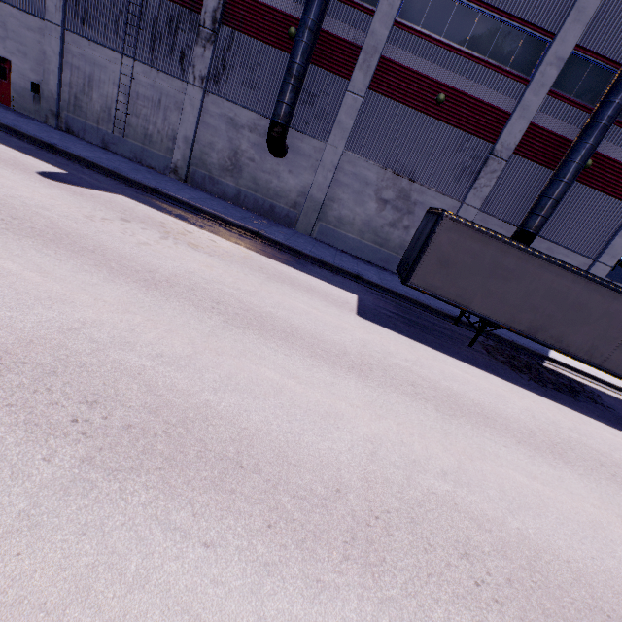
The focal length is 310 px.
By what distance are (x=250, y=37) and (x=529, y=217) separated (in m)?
16.5

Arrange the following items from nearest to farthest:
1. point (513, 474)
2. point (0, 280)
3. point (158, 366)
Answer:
point (158, 366) → point (0, 280) → point (513, 474)

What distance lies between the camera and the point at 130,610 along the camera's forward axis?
2.38 meters

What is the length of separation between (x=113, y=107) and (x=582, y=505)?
24996mm

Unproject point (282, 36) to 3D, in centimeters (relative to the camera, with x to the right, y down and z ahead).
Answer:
(-142, -1360, 1541)

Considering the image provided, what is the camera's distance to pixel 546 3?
1380cm

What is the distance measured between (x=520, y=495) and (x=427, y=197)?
15.3 meters

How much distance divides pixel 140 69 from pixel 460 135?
56.6 ft

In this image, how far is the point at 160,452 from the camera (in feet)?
11.7

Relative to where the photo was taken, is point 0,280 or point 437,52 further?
point 437,52

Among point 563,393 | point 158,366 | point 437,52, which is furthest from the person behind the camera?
point 437,52

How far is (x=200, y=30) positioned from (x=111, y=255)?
15.1 m

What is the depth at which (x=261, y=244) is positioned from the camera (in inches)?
537

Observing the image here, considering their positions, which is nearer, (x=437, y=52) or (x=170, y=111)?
(x=437, y=52)

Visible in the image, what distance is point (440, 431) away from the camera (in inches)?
241

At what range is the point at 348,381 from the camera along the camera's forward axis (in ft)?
21.2

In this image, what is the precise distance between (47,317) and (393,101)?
1742 centimetres

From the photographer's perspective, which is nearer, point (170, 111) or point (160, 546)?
point (160, 546)

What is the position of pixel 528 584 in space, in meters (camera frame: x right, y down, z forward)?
(2.71, 3.41, 3.88)

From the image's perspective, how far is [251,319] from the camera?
23.7 feet

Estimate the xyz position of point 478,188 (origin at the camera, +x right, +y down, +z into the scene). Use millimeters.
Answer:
(8869, -6504, 16453)

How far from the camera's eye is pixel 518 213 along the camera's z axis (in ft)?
55.2

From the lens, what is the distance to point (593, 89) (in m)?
14.7
